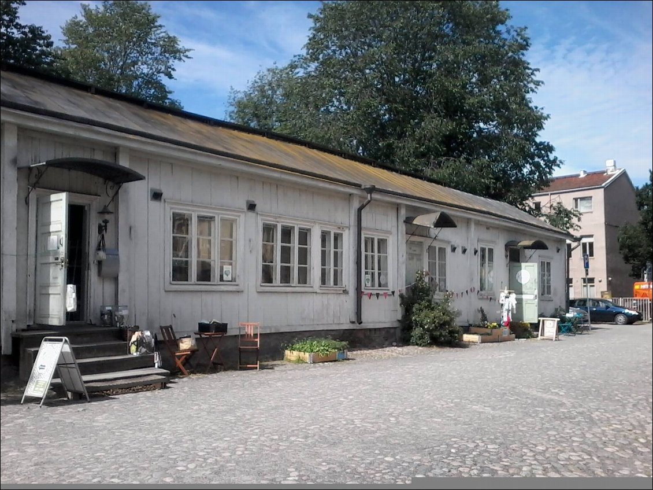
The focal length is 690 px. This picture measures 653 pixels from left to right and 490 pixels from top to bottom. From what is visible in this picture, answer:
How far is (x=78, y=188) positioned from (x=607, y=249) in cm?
4011

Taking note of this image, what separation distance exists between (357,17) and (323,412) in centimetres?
2944

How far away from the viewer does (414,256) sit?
17578mm

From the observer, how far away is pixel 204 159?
445 inches

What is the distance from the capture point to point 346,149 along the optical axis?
33.2 meters

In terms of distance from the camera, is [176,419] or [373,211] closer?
[176,419]

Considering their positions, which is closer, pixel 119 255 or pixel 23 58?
pixel 119 255

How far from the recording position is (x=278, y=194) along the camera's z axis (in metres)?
13.2

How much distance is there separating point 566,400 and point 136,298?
6.32 metres

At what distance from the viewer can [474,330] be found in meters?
18.6

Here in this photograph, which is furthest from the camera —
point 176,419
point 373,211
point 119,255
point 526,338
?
point 526,338

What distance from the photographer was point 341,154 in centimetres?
1998

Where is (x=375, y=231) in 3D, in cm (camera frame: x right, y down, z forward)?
(113, -31, 1589)

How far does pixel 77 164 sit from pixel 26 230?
1.11m

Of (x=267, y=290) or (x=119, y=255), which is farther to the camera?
(x=267, y=290)

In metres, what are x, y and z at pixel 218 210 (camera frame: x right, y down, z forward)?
(-1.87, -0.60, 11.93)

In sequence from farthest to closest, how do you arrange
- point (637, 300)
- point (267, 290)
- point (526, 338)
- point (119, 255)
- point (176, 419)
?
1. point (637, 300)
2. point (526, 338)
3. point (267, 290)
4. point (119, 255)
5. point (176, 419)

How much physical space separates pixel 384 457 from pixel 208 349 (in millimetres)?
6302

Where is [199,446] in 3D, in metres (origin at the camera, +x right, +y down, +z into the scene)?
(-1.08, 1.70, 5.85)

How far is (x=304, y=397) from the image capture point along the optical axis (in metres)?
8.54

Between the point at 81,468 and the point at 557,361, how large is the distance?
10.2 meters

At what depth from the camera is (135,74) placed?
106 ft

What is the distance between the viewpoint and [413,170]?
32438mm
